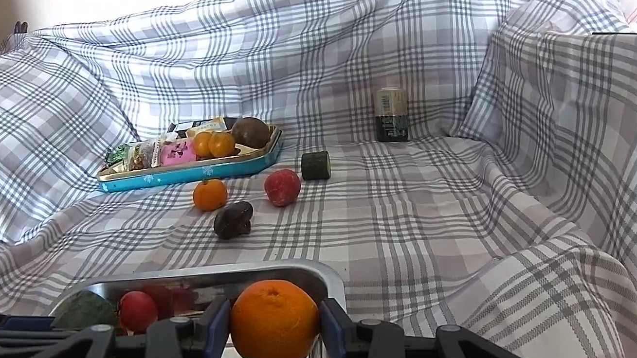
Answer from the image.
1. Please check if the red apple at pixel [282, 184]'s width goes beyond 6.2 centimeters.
no
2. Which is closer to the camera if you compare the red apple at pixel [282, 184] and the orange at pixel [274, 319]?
the orange
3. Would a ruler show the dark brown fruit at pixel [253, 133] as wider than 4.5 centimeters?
yes
